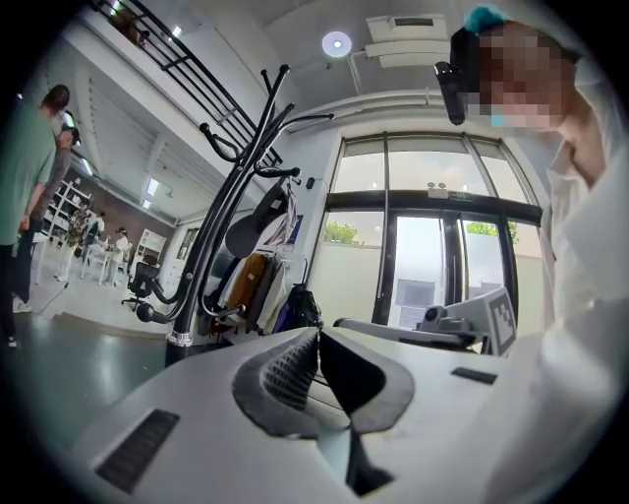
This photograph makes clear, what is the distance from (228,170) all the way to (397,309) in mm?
2795

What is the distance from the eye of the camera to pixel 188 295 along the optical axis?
0.209m

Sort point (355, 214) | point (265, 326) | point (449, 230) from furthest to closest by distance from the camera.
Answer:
point (355, 214) > point (449, 230) > point (265, 326)

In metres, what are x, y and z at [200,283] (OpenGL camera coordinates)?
(-0.224, -0.058, -0.238)

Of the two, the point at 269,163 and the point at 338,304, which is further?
the point at 269,163

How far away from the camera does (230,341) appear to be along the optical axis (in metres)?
1.736

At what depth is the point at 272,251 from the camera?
1.785 metres

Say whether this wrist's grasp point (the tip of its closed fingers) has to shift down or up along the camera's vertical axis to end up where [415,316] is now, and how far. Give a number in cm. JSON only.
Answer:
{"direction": "down", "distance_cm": 61.4}

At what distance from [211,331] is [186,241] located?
491.9 cm

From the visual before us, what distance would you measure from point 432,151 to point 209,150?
355.0 cm

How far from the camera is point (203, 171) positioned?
2013mm

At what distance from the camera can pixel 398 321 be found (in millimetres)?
1386

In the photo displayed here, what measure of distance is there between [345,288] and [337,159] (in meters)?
2.378

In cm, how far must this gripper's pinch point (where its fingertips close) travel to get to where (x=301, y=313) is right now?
128.2

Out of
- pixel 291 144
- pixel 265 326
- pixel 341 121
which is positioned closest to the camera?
pixel 265 326

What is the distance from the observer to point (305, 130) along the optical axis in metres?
2.951

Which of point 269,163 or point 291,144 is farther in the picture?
point 291,144

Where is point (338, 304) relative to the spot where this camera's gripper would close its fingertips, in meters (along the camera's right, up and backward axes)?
(0.240, -0.555, -1.589)

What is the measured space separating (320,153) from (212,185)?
2.182m

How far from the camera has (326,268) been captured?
1.934m

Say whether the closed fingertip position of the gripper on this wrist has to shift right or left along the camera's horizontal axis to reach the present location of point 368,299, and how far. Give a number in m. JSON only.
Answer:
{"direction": "right", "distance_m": 0.564}

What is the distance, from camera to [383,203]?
6.139ft

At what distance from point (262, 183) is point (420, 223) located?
95.91 inches

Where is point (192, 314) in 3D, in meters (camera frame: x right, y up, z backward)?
(-0.238, -0.115, -0.219)

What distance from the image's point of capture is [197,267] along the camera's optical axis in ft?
0.734

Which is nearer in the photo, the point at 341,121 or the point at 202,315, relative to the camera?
the point at 202,315

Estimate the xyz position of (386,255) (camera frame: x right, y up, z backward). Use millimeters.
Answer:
(826, -22, -1676)
